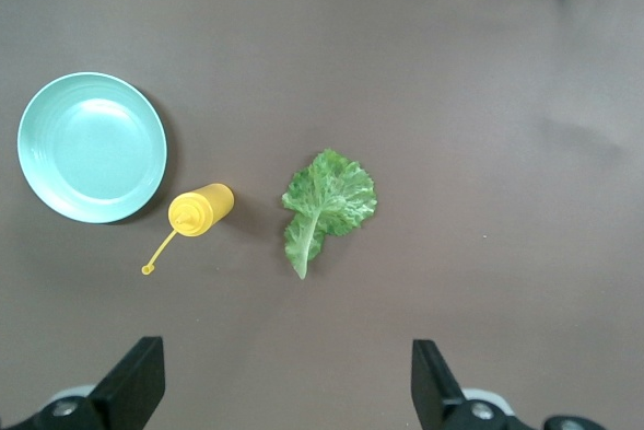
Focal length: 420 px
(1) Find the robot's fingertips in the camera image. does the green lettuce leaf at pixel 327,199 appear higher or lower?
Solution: higher
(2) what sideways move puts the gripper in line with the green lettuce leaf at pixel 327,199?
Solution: 2.5 centimeters to the right
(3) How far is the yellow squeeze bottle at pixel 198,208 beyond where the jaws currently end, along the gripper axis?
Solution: 28.6 centimeters
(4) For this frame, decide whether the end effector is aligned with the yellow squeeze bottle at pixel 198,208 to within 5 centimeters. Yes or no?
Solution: no
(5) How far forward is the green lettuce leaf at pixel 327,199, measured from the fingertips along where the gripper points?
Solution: 41.0 centimeters
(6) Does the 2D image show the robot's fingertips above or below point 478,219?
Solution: below
